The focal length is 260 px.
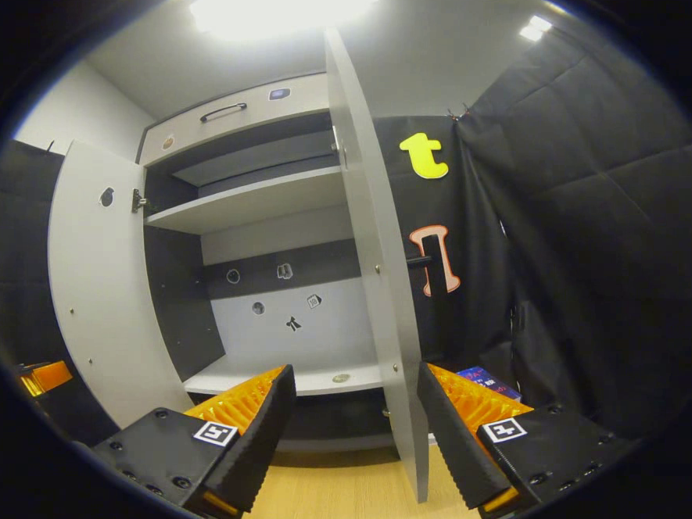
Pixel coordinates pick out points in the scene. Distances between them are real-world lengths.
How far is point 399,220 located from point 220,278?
2.284ft

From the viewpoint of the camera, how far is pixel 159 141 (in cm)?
42.1

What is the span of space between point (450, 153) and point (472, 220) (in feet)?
1.258

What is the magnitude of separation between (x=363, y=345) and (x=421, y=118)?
1.192m

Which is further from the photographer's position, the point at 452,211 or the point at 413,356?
the point at 452,211

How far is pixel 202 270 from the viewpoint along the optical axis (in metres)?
0.661

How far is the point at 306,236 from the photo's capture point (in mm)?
681

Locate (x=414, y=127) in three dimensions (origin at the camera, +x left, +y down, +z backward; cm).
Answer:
(-32.3, -72.6, -103.3)

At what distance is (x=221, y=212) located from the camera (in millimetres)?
499

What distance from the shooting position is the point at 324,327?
2.227 ft

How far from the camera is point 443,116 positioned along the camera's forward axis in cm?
104.3

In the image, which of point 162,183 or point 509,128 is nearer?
point 162,183

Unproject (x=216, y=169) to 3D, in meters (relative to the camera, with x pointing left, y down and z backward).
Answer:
(0.341, -0.269, -0.561)

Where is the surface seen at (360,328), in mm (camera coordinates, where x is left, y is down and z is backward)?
(-39, 220, -680)

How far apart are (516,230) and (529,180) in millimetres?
237

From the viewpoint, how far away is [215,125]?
1.363ft

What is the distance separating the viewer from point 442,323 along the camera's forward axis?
3.103ft

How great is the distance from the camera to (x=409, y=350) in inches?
5.91

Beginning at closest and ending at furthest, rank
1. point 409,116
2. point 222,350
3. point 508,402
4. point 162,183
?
point 508,402
point 162,183
point 222,350
point 409,116

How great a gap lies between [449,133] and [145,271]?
52.85 inches

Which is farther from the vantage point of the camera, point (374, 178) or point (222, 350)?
point (222, 350)

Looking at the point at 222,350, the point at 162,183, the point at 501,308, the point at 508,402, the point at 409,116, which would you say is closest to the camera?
the point at 508,402

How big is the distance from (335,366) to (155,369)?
41.7cm
